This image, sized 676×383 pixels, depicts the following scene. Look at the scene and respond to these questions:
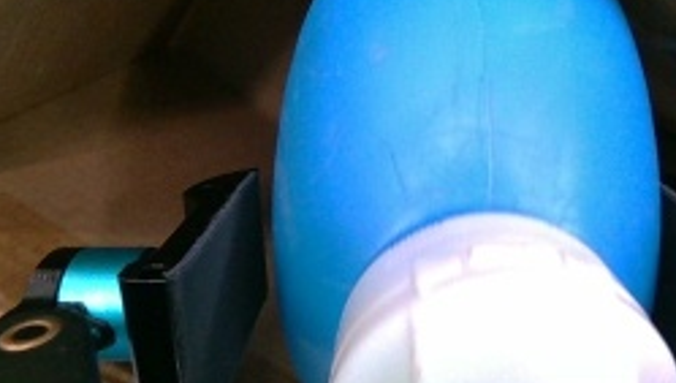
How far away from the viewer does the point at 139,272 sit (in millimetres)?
67

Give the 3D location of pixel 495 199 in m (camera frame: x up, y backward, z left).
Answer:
(-0.001, -0.055, -0.015)

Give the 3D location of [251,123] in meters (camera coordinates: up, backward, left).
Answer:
(0.023, -0.206, 0.029)

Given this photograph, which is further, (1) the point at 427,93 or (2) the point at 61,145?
(2) the point at 61,145

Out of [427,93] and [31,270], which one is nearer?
[427,93]

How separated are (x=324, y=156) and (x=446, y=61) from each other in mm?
16

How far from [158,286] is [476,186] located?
0.117ft

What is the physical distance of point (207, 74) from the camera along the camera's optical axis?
0.22m

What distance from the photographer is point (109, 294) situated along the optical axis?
71 millimetres

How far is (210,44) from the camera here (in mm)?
225

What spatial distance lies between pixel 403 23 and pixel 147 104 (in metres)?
0.12

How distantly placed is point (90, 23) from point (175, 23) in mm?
81

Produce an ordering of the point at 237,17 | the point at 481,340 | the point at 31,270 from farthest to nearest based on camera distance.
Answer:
the point at 237,17 > the point at 31,270 > the point at 481,340

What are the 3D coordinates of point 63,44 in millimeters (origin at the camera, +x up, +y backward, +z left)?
(30, -125, 55)

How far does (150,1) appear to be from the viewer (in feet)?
0.54

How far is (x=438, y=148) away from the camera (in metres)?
0.06

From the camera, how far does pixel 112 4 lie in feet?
0.45

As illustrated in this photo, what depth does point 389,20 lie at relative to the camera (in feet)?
0.21

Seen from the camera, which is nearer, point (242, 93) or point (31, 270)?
point (31, 270)

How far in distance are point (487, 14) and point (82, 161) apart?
9.6 centimetres

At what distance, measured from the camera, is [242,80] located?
22.8cm

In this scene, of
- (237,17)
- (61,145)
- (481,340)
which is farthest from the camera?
(237,17)
